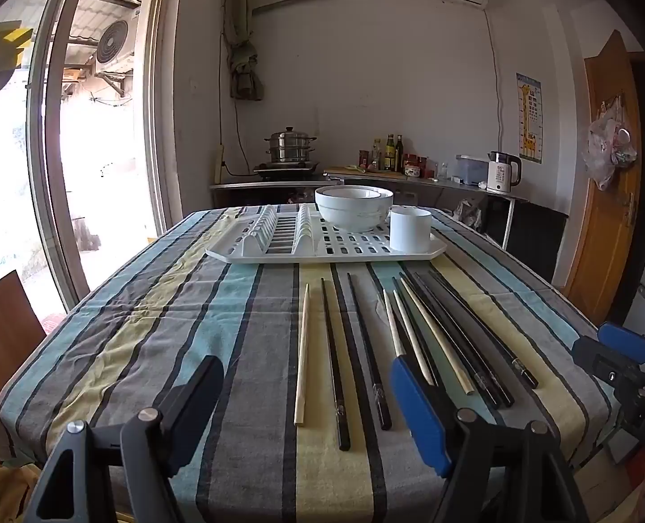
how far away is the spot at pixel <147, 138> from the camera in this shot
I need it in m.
I'd say 1.056 m.
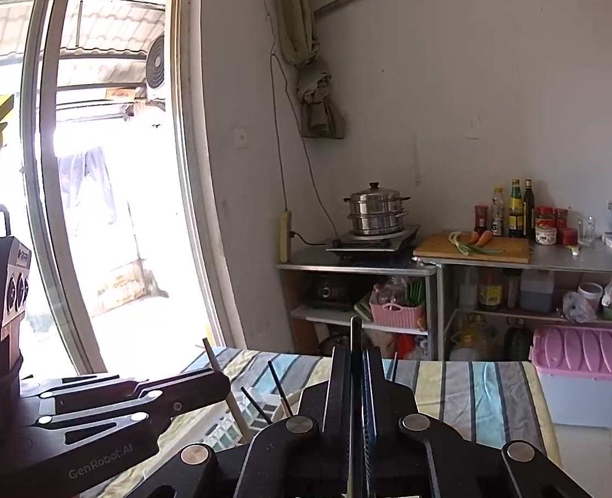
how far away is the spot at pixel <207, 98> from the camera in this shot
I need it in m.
I'd say 1.222 m.
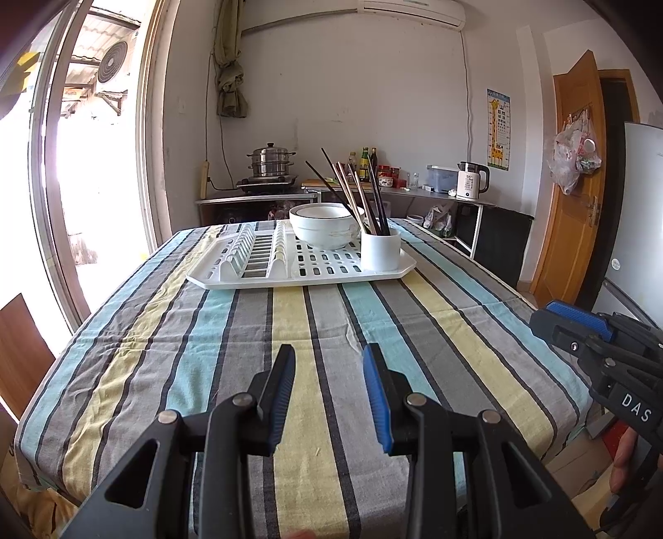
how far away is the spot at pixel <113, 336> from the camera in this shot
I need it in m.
I'd say 0.249 m.
